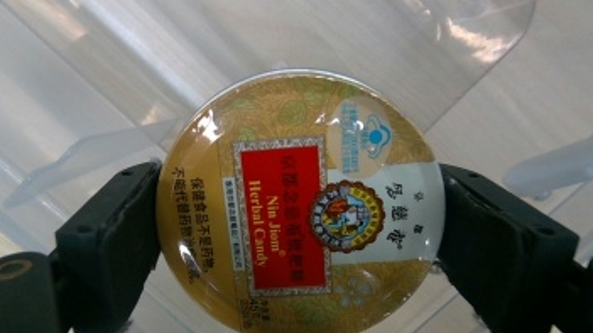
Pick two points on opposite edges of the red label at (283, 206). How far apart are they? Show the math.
Physical size ~ 2.9 cm
Edges: (279, 150), (290, 286)
Apparent size = sqrt((290 - 279)**2 + (286 - 150)**2) = 136 px
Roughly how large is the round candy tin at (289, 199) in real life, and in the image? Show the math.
Physical size ~ 5.9 cm
Edges: (196, 115), (401, 301)
Apparent size = sqrt((401 - 196)**2 + (301 - 115)**2) = 277 px
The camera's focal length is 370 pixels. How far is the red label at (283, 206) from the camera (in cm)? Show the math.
Depth = focal length * physical size / apparent size = 370 * 2.9 / 136 = 7.9 cm
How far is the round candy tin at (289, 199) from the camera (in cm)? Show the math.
Depth = focal length * physical size / apparent size = 370 * 5.9 / 277 = 7.9 cm
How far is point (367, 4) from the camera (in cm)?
16.6
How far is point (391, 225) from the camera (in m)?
0.076
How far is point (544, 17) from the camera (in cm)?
16.6
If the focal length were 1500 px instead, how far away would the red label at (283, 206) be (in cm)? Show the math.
Depth = focal length * physical size / apparent size = 1500 * 2.9 / 136 = 32.0 cm
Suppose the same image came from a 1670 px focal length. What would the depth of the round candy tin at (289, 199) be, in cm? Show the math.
Depth = focal length * physical size / apparent size = 1670 * 5.9 / 277 = 35.6 cm
